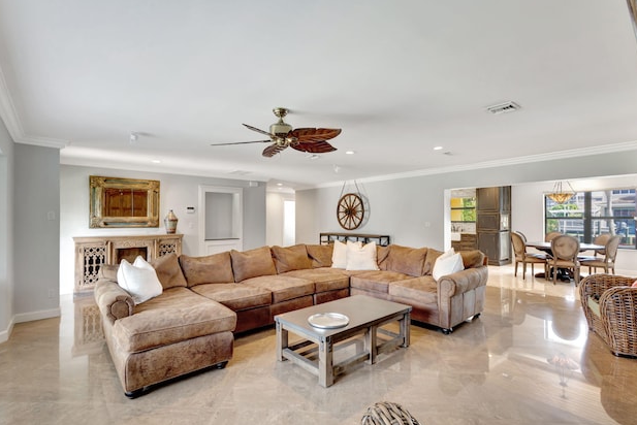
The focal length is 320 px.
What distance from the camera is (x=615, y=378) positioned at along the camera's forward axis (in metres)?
2.64

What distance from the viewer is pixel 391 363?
2901 millimetres

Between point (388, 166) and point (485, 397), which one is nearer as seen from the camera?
point (485, 397)

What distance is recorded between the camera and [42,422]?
2.09 metres

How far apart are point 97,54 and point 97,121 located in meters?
1.67

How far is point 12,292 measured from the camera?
3946 millimetres

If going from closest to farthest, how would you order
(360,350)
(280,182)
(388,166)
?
(360,350)
(388,166)
(280,182)

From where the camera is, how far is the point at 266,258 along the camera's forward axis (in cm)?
473

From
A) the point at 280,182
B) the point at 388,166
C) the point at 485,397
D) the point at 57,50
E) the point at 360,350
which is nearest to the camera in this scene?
the point at 57,50

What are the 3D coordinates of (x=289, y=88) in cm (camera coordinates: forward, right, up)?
(252, -23, 97)

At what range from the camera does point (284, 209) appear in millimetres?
11416

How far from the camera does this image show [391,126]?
11.7 ft

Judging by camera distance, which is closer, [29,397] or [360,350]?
[29,397]

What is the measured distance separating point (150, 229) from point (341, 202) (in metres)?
4.62

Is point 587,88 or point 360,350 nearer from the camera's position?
point 587,88

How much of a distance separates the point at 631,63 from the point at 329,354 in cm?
290

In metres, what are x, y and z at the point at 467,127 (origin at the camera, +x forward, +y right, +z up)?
(3.58, 1.66, 0.95)

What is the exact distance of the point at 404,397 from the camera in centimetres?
237

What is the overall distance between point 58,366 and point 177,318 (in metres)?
1.23

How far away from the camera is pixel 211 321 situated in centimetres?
274

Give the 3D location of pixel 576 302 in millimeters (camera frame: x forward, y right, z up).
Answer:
(4881, 3923, -1370)

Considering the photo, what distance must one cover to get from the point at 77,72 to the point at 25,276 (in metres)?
3.24

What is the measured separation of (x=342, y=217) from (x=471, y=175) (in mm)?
3612
